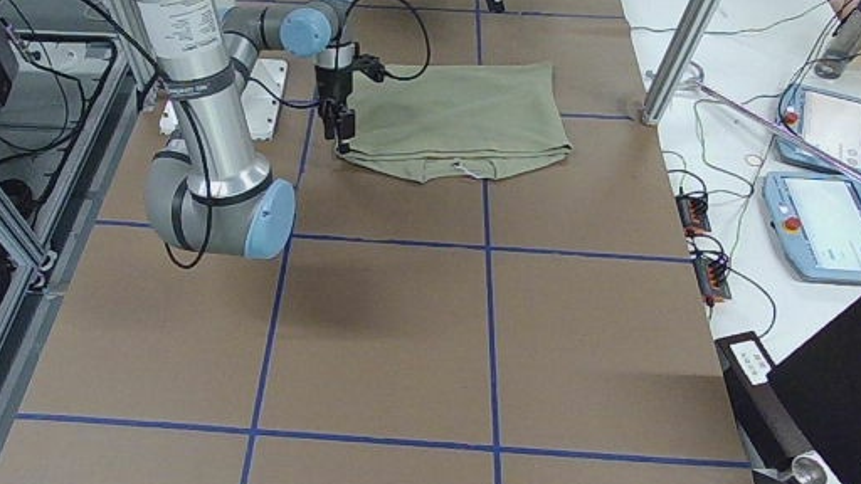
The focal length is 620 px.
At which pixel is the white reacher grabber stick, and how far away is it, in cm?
(762, 120), 157.7 cm
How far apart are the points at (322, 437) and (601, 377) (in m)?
0.49
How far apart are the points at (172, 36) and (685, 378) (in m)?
0.97
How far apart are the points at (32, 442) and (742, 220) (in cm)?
149.1
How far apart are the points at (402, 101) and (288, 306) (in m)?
0.60
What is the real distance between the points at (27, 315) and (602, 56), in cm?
195.9
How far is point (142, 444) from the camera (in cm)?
100.7
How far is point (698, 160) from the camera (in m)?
1.52
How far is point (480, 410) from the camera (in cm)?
104.1
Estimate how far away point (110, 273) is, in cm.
119.8
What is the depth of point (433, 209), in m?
1.29
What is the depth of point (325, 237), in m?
1.25
